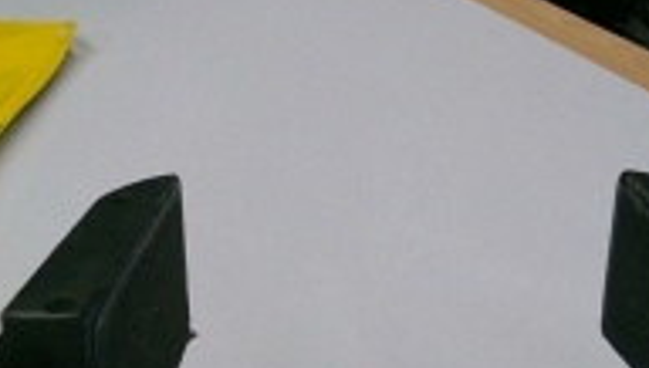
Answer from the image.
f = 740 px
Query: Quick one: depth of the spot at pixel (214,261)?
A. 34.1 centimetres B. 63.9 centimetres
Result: A
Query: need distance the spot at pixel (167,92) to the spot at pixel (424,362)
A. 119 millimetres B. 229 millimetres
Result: B
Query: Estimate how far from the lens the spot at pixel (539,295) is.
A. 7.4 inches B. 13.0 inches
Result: B
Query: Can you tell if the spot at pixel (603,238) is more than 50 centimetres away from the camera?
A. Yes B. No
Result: B
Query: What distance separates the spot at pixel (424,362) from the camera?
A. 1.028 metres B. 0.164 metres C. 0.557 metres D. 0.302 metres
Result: D
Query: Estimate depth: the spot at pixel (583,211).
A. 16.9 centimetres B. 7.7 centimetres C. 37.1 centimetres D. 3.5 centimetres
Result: C
